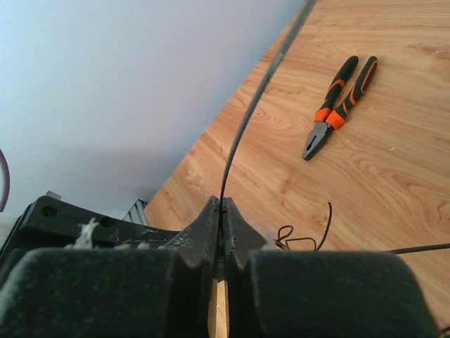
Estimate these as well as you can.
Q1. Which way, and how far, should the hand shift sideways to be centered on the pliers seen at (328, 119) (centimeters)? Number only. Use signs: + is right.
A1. +17.5

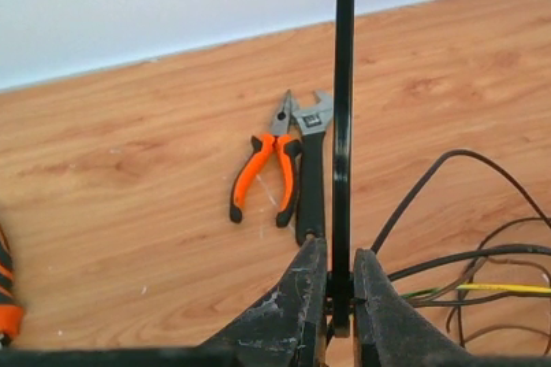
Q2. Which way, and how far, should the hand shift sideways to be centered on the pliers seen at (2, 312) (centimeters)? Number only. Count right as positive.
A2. -24.3

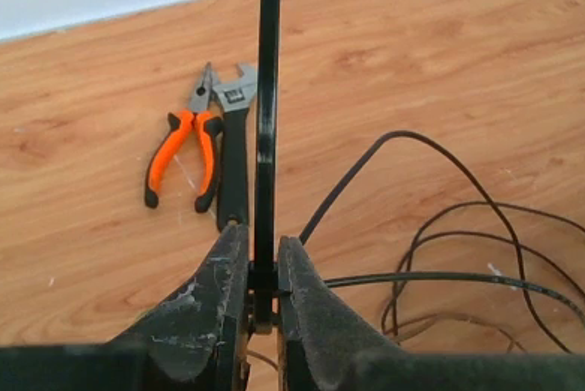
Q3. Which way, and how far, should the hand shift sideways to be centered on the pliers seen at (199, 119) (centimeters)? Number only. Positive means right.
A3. -5.9

